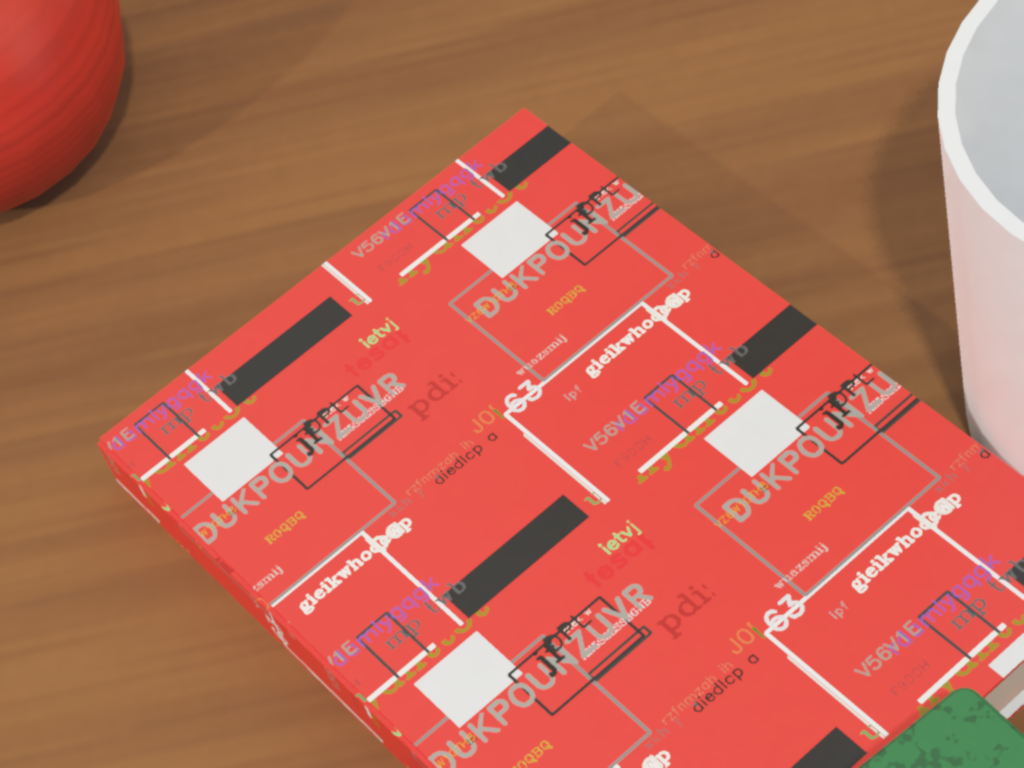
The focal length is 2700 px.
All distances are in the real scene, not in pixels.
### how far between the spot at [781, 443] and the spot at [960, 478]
A string stretched from the spot at [781, 443] to the spot at [960, 478] would measure 0.037 m.

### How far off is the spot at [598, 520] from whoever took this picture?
From the lens, the spot at [598, 520] is about 0.535 m away.

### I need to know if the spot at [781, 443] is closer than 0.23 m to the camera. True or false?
false

